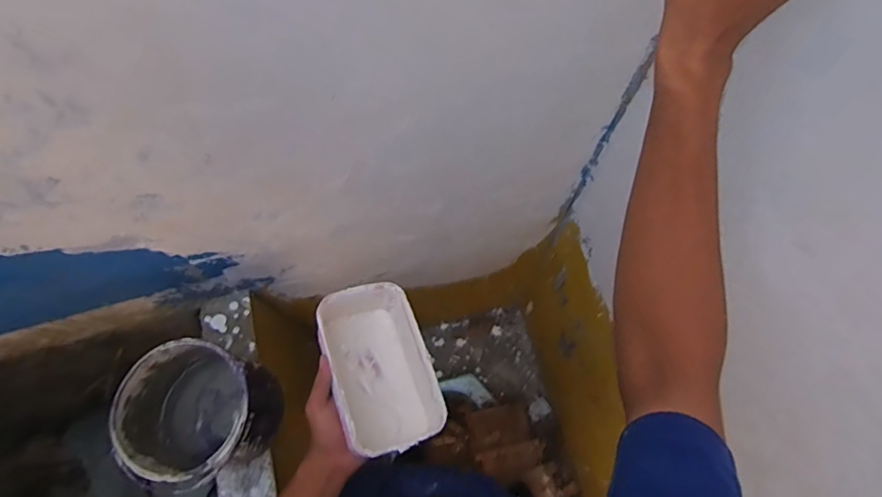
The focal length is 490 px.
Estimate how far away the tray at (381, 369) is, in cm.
59.0
